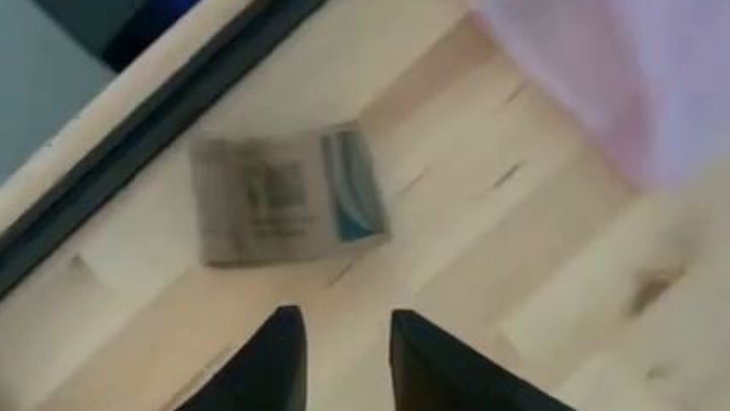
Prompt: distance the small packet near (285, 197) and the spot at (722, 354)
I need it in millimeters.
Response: 245 millimeters

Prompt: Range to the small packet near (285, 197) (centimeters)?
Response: 26.4 centimeters

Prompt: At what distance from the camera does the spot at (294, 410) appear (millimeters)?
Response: 77 millimeters

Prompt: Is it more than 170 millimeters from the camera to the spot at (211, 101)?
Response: Yes

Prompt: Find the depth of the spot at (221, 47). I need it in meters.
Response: 0.269 meters

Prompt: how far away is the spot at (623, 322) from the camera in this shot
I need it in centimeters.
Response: 30.4 centimeters

